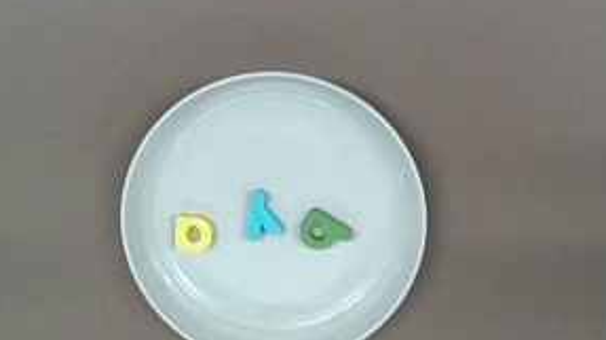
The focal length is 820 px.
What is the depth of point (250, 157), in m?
0.545
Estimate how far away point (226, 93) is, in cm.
53.5
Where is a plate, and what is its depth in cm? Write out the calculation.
Pixel: (273, 201)
Edges: (121, 219), (425, 219)
Size in pixels = 425 - 121 = 304 px
Actual size ≈ 20.0 cm
Distance from the camera = focal length · actual size / size in pixels = 820 · 20.0 / 304 = 53.9 cm
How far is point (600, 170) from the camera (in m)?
0.543
